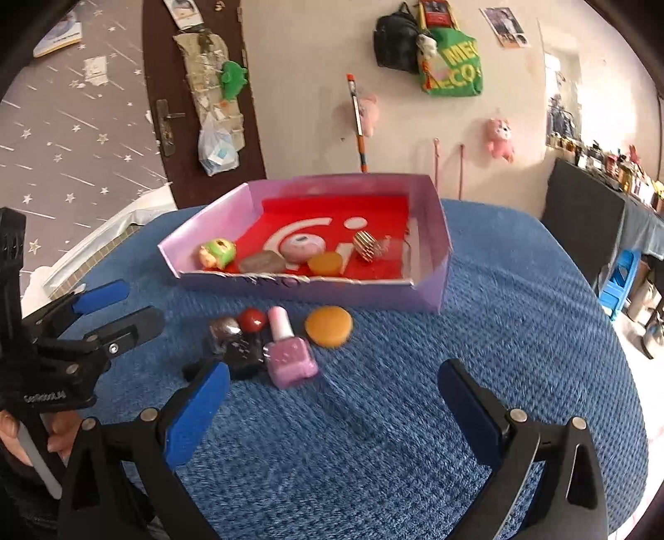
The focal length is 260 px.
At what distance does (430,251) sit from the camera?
29.8cm

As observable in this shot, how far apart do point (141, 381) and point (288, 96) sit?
1.557 meters

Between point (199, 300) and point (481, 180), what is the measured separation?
1.494 metres

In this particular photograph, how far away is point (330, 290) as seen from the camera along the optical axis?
8.83 inches

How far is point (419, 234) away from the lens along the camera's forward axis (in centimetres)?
33.0

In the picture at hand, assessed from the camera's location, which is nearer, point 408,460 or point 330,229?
point 408,460

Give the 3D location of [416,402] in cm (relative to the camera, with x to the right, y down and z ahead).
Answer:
(5.8, 7.9, 15.7)

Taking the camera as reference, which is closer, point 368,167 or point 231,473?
point 231,473

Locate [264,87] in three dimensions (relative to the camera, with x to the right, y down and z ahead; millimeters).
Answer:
(-414, -1209, 1143)

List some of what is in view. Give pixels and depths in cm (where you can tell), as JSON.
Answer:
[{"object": "red ball", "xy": [252, 318], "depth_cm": 21.4}, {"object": "whole table", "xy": [518, 332], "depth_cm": 18.3}, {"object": "pink nail polish bottle", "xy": [286, 353], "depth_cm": 18.2}, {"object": "pink box", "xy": [439, 232]}, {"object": "orange disc", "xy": [328, 326], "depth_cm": 20.2}, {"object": "brown door", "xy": [178, 83]}]

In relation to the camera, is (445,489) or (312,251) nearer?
(445,489)

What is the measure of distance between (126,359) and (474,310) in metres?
0.370

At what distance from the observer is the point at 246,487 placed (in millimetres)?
119

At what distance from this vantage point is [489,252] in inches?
11.18

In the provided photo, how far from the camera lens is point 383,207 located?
0.375m

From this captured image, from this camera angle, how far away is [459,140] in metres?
1.083

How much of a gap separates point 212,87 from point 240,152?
44.3 centimetres

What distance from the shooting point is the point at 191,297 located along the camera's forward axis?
28.1cm
